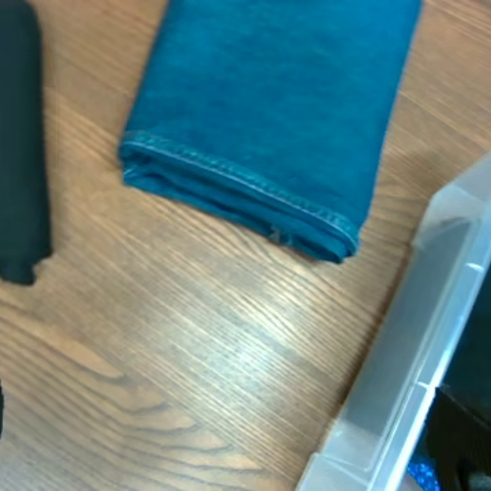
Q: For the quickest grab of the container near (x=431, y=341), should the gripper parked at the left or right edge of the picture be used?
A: right
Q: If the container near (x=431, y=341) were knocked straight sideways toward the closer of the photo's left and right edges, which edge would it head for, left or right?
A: right
